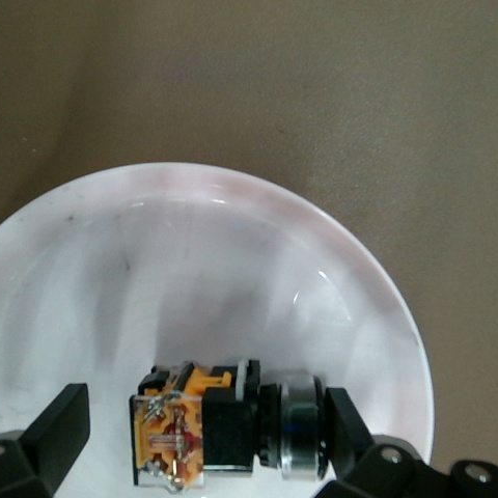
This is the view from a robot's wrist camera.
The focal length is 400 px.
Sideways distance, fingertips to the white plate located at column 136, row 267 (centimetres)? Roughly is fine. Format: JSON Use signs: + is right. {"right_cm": -3}
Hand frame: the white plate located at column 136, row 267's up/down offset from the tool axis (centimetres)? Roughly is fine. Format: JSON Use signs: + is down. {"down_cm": -5}
